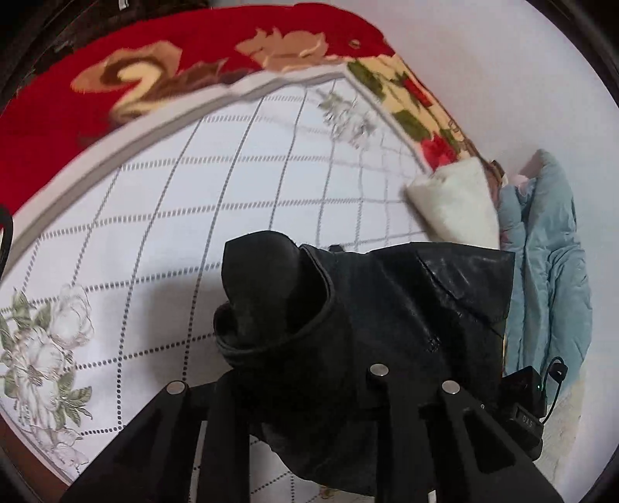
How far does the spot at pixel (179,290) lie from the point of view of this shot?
Roughly 6.5 inches from the viewpoint.
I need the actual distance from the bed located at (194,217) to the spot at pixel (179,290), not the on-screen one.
Roughly 2.5 inches.
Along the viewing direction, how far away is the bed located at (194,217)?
7.2 inches from the camera.
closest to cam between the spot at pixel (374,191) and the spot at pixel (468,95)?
That's the spot at pixel (374,191).
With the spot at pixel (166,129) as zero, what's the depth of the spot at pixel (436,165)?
About 12.3 inches.
